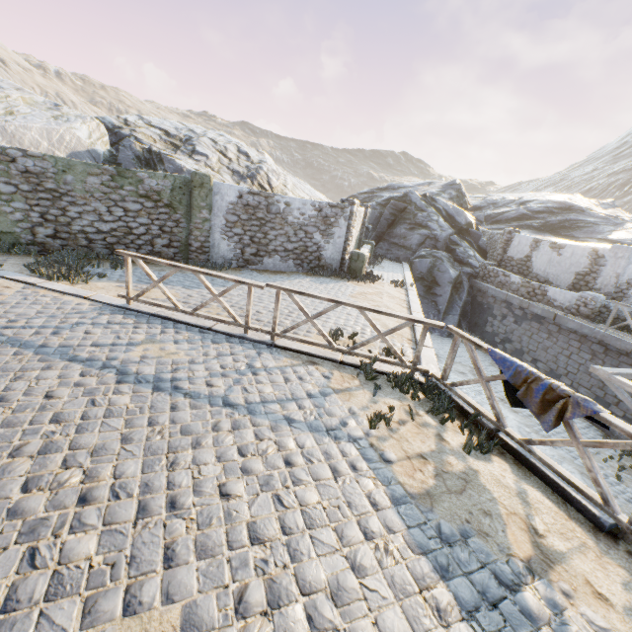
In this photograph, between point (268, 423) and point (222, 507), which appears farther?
point (268, 423)

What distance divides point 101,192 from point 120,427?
9262mm

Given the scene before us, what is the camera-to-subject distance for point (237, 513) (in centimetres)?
306

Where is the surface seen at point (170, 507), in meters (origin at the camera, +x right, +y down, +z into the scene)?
(-1.39, 1.82, 3.01)

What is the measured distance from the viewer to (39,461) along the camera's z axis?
324cm

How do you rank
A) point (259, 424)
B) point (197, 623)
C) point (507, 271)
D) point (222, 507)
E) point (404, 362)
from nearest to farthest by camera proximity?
point (197, 623) → point (222, 507) → point (259, 424) → point (404, 362) → point (507, 271)

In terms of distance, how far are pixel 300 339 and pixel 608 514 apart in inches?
196

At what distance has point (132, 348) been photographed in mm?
5598

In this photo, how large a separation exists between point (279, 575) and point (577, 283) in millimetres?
17559

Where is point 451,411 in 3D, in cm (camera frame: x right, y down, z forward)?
(213, 149, 496)

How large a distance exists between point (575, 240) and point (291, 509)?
29.9 meters

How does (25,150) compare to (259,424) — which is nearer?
(259,424)

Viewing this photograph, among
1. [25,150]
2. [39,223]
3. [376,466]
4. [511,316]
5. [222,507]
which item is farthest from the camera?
[511,316]

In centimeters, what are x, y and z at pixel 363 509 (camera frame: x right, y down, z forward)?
(50, 203, 332)

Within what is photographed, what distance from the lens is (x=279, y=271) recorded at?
13.1 meters

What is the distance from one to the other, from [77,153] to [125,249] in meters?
4.80

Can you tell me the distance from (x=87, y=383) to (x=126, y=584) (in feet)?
9.78

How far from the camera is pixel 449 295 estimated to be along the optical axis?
19078mm

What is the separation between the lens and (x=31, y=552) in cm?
249

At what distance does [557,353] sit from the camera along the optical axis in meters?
13.9

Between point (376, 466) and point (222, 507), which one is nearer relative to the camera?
point (222, 507)

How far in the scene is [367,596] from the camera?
2572 millimetres

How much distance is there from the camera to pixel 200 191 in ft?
35.7
